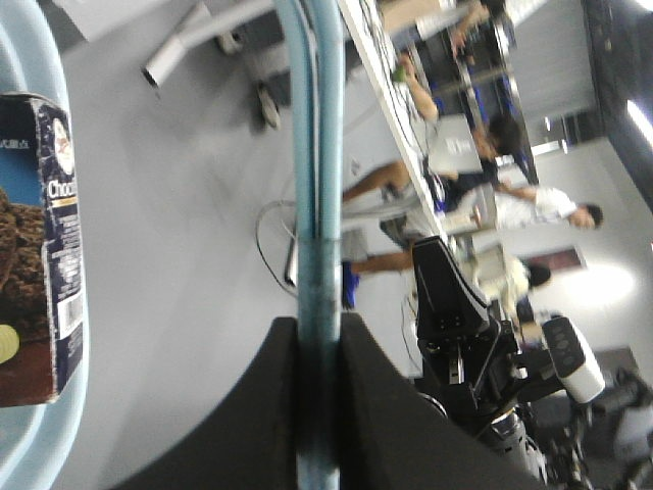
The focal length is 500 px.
Need the farther of the spot at (270, 383) and the spot at (22, 252) from the camera.
The spot at (22, 252).
Which is at a greater distance from the camera, the spot at (49, 260) or the spot at (163, 45)?
The spot at (163, 45).
How far is the spot at (350, 398) from where the picture was taken?
Around 9 cm.
I'd like the distance from the camera to the spot at (397, 16).
Around 192 cm.
How far back from the lens is the spot at (200, 257)?
Around 176 cm.
For the log: distance between the spot at (163, 45) and the spot at (200, 257)?
Around 78 cm.
